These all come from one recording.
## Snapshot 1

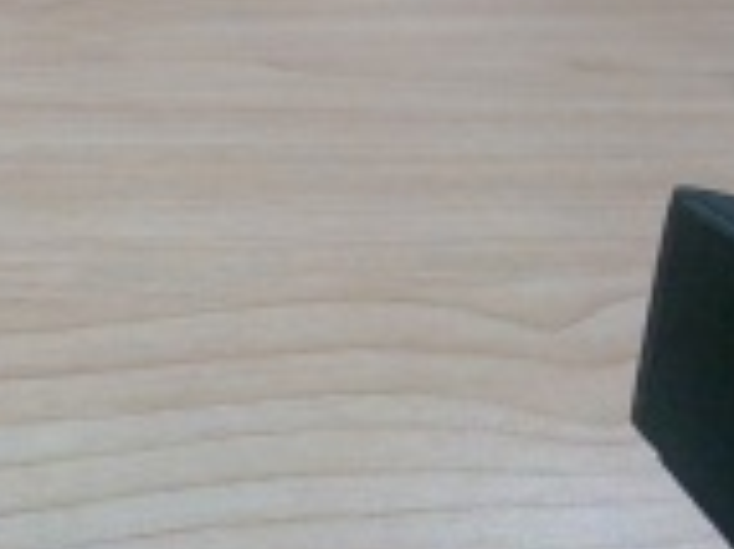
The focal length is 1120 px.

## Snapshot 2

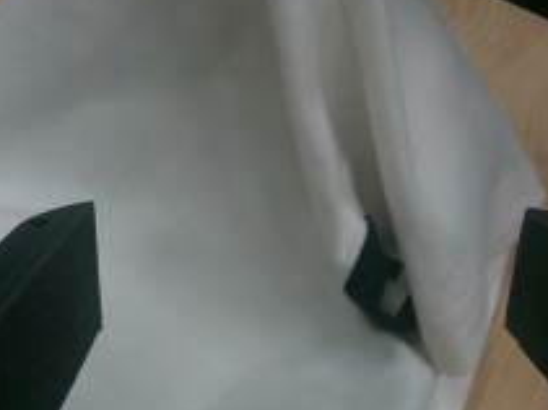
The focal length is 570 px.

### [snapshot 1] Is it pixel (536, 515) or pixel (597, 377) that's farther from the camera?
Pixel (597, 377) is the farther one.

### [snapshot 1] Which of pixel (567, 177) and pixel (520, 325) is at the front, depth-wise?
Going with pixel (520, 325).

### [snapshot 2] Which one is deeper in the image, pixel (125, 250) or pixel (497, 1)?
Farther: pixel (497, 1)

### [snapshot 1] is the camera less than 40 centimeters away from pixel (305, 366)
yes

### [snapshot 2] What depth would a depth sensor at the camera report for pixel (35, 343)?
Roughly 7.2 centimeters from the viewpoint.

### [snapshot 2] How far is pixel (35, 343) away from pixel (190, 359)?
The distance is about 8.3 centimeters.

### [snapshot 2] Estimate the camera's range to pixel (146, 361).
Somewhere near 14.6 centimeters.

